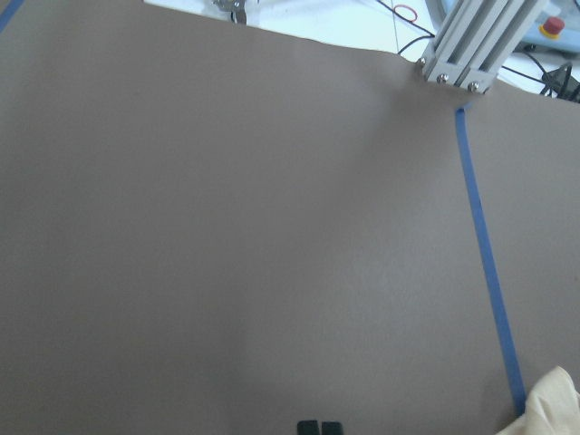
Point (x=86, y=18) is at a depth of three hundred sixty-one millimetres.
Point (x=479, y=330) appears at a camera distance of two hundred seventy-four millimetres.
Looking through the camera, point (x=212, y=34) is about three hundred eighty-four millimetres away.
